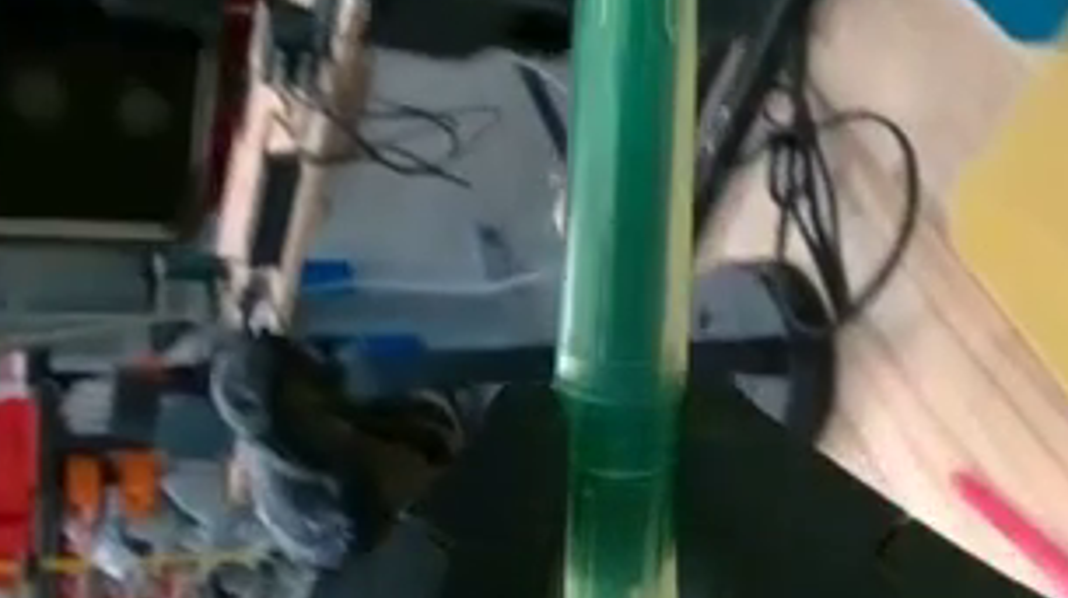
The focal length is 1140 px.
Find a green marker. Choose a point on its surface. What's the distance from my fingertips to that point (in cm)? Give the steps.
Where the fingertips would meet: pixel (625, 439), depth: about 11.0 cm
Green marker: pixel (625, 316), depth: about 9.7 cm
Forward = object depth - fingertip depth = 9.7 - 11.0 = -1.3 cm
Right of the fingertips: about -0.1 cm
Down from the fingertips: about -1.3 cm
Straight-line distance = sqrt(forward^2 + right^2 + down^2) = sqrt((-1.3)^2 + (-0.1)^2 + (-1.3)^2) = 1.8 cm
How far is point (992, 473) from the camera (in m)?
0.518
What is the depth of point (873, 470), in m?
0.594
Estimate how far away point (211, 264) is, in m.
3.139
